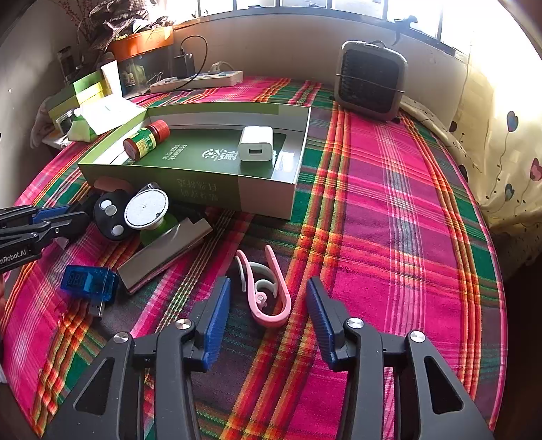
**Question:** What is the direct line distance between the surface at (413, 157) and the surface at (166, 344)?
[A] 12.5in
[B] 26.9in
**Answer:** A

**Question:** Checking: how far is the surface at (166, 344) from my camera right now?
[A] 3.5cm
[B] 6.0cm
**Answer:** B

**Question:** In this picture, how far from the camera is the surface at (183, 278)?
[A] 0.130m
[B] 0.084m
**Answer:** A

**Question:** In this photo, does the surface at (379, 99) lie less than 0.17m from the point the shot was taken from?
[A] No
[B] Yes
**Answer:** A

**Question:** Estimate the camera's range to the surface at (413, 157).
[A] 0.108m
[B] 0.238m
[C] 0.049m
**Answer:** B

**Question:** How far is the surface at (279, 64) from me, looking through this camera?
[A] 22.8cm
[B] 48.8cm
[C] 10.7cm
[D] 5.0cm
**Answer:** B

